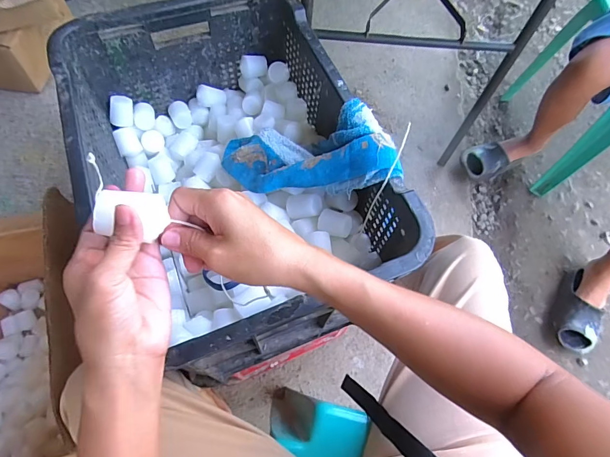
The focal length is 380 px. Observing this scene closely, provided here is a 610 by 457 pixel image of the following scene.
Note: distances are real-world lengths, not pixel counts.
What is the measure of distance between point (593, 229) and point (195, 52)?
120.4 cm

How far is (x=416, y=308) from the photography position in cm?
29.6

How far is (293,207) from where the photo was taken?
0.58m

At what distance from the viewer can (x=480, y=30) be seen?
1576 mm

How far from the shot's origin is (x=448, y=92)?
53.53 inches

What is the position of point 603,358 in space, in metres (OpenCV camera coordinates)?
(0.770, 0.337, 0.984)

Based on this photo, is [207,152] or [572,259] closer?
[207,152]

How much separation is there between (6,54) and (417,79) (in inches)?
51.36

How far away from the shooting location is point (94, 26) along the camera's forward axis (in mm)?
560

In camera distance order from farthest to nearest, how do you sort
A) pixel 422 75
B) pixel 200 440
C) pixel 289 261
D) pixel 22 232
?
pixel 422 75 → pixel 22 232 → pixel 200 440 → pixel 289 261

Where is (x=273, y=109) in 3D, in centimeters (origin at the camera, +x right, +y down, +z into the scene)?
(-5.4, -20.8, 66.6)

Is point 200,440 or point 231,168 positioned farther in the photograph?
point 231,168

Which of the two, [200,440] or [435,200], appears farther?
[435,200]

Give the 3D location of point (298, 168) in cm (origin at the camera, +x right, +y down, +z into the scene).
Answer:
(-0.8, -8.4, 53.7)

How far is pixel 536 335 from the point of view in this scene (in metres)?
1.00

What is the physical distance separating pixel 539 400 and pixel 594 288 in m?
0.95

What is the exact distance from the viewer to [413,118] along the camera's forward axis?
4.280 ft

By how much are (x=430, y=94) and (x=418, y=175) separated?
355 millimetres

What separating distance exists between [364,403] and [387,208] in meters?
0.28

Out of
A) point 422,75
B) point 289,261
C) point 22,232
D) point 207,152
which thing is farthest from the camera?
point 422,75

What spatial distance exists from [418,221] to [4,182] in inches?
46.77

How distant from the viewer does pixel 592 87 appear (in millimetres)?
871

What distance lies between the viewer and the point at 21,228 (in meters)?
0.82
